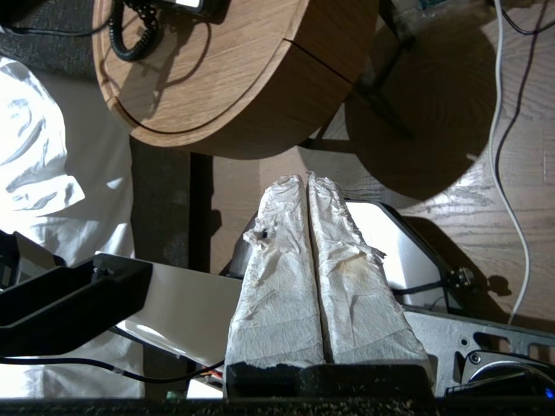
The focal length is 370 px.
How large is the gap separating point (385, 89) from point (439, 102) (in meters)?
0.136

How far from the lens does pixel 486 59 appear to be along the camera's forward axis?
78.7 centimetres

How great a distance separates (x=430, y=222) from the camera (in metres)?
0.860

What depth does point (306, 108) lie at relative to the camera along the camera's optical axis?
457 millimetres

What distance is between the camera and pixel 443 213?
0.844 metres

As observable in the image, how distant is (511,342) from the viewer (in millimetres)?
381

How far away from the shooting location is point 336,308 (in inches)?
3.21

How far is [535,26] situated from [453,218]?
1.346ft

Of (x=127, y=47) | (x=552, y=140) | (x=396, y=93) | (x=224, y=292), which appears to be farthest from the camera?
(x=396, y=93)

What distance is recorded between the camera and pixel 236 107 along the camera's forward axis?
15.65 inches

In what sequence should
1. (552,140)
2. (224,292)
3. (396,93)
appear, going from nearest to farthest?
(224,292) → (552,140) → (396,93)

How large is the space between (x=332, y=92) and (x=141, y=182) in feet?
2.212

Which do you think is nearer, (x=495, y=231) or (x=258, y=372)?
(x=258, y=372)

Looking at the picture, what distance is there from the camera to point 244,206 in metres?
1.168

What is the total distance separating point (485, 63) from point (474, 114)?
10.8cm

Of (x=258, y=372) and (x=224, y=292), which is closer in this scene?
(x=258, y=372)

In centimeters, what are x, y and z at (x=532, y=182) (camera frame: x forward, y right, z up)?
(74.2, 50.8, 5.1)

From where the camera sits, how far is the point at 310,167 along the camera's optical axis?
1043 millimetres

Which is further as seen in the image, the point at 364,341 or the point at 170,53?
the point at 170,53

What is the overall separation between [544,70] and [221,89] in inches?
26.30

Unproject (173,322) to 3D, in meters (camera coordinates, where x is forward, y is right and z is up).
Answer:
(0.350, -0.099, -0.108)

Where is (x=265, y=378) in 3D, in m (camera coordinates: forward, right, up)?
(0.069, -0.002, -0.032)

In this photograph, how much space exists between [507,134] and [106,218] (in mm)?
913
